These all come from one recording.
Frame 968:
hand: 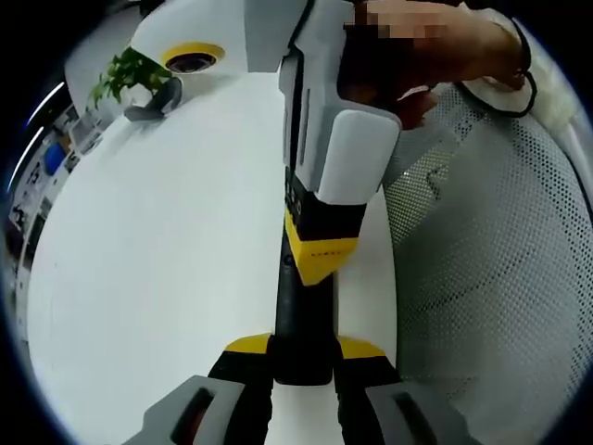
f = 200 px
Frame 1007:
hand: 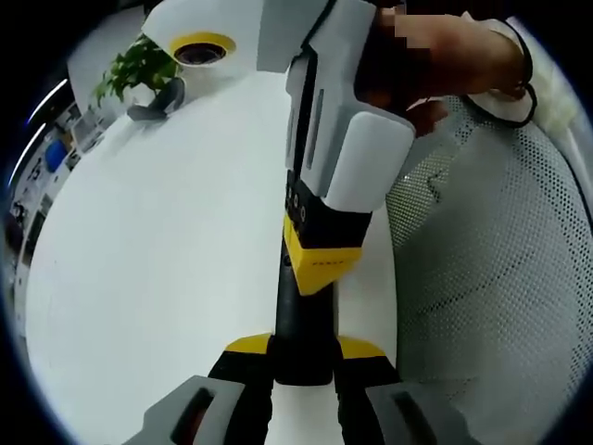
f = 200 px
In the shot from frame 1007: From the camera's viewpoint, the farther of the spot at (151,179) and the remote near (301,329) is the spot at (151,179).
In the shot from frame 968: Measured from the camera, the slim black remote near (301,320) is 4.3 inches away.
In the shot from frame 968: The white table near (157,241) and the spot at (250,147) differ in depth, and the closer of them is the white table near (157,241).
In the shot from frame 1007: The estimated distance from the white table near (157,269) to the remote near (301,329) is 5.7 inches.
